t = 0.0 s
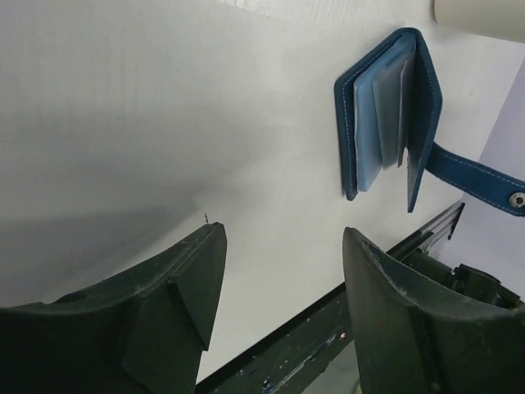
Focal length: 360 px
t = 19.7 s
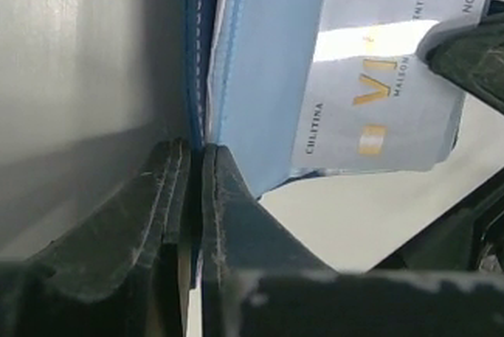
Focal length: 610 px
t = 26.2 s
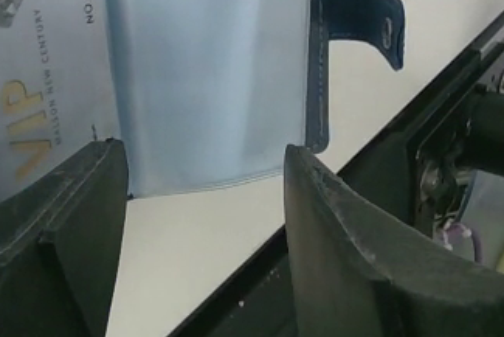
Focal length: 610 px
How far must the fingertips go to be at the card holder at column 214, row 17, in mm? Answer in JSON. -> {"value_mm": 47}
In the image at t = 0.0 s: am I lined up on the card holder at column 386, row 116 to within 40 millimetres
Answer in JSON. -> {"value": false}
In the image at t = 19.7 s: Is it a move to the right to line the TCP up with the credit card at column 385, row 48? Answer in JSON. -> {"value": true}
